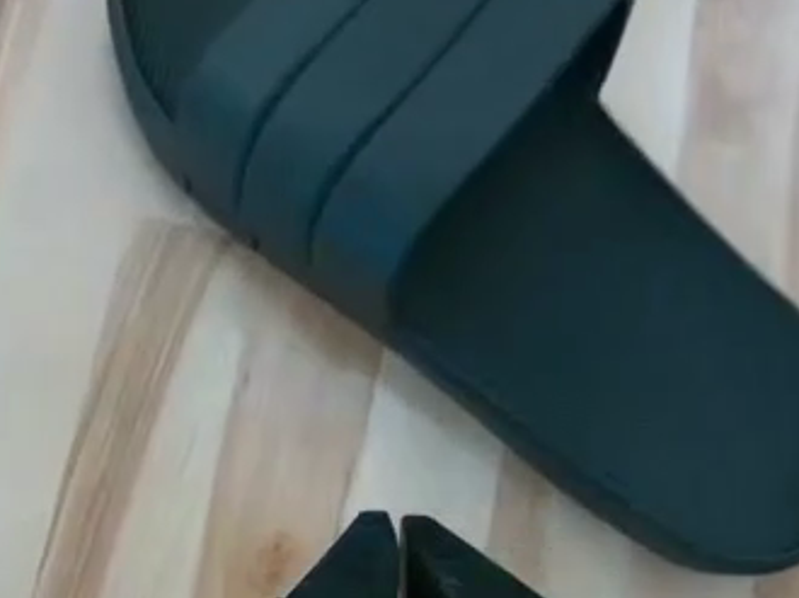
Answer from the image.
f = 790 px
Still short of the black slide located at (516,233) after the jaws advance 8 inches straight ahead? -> no
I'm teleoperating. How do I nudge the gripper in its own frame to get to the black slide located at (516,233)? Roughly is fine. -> right: 2 inches; up: 1 inch; forward: 6 inches
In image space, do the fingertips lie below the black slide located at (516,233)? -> yes
